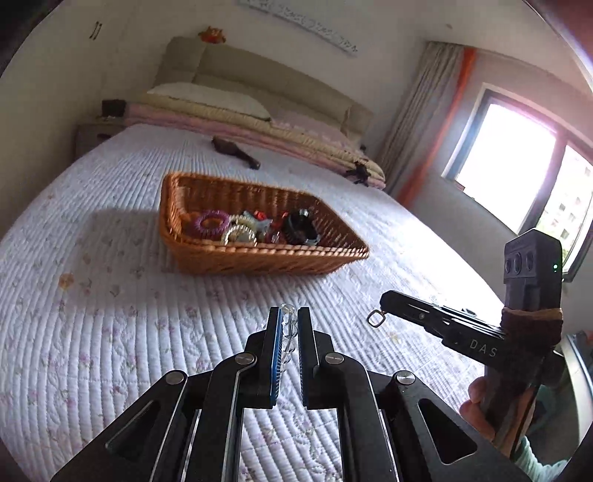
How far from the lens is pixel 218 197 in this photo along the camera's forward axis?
347 millimetres

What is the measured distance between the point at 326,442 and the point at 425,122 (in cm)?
254.6

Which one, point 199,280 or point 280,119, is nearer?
point 199,280

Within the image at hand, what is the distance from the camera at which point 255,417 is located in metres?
0.147

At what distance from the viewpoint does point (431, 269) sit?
0.612 metres

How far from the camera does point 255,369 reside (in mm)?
76

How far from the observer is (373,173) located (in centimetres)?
152.1

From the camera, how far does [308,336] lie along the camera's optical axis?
0.093m

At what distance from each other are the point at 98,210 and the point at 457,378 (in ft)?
2.040

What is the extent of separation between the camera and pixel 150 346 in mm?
157

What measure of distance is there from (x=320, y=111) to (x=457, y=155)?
1.413 meters

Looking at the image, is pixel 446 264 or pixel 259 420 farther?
pixel 446 264

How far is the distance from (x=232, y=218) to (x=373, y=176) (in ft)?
4.822

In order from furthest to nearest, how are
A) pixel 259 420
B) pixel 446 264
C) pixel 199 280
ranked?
pixel 446 264 > pixel 199 280 > pixel 259 420

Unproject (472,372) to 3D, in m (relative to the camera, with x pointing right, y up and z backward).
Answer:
(0.338, -0.222, -0.284)

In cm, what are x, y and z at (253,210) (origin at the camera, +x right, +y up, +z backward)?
(-6.6, 7.5, -38.7)

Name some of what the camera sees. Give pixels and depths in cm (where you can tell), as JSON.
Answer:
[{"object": "square gold ring", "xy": [374, 319]}, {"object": "window", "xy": [519, 167]}, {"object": "wicker basket", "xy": [259, 260]}, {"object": "clear bead bracelet", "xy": [289, 326]}, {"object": "pillow", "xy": [208, 98], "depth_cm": 93.5}, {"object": "dark hairbrush", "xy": [237, 152], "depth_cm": 76.5}]

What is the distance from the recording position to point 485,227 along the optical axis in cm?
136.4
